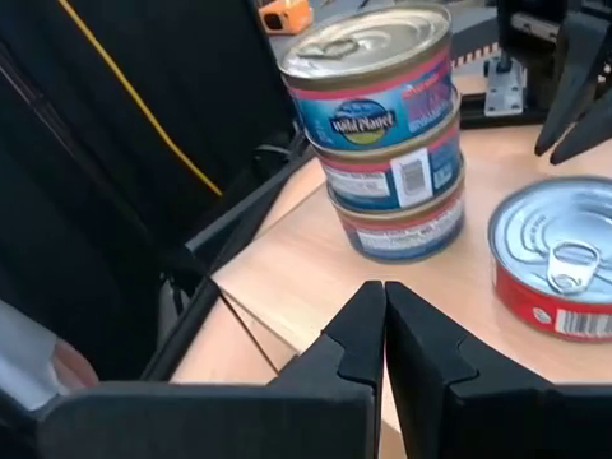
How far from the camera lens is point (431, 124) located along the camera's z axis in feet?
0.617

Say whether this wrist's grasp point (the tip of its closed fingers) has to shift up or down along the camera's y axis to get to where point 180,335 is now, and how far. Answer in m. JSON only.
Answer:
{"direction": "down", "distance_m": 0.097}

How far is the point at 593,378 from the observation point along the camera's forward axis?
168mm

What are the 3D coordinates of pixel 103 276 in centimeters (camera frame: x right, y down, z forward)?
(-67.6, 15.7, 145.1)

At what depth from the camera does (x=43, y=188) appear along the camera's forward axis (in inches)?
52.45

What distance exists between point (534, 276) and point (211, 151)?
5.440 feet

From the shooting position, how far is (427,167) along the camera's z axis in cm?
20.3

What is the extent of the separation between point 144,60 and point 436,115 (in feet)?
4.963

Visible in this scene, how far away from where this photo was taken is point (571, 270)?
0.166 m

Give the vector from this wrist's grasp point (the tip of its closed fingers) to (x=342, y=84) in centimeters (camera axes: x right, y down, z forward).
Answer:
(-0.4, -8.2, 6.8)

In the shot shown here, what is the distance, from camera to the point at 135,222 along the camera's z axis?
1.753 meters

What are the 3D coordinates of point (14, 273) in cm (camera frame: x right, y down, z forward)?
(-73.1, 11.2, 110.4)

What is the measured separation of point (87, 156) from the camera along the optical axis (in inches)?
63.86

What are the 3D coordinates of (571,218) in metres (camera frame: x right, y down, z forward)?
(0.119, -0.005, 0.173)

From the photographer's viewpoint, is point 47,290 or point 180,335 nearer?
point 180,335

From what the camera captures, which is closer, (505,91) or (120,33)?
(505,91)

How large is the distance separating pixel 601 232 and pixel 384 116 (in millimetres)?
108

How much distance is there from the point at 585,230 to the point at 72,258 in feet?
4.697

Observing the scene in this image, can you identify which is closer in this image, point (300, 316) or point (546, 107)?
point (300, 316)

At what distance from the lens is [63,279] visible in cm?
125.8

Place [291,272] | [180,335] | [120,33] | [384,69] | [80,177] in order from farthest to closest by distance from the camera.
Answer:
[80,177] > [120,33] > [180,335] > [291,272] > [384,69]

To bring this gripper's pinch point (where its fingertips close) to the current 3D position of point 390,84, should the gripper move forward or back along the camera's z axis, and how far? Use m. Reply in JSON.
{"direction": "forward", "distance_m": 0.065}

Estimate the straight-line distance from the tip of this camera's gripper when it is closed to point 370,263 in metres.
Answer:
0.157

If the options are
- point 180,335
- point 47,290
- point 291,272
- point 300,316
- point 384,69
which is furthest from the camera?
point 47,290

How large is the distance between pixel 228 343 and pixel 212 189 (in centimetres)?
125.5

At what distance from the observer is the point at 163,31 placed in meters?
1.487

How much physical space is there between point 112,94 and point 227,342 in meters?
1.356
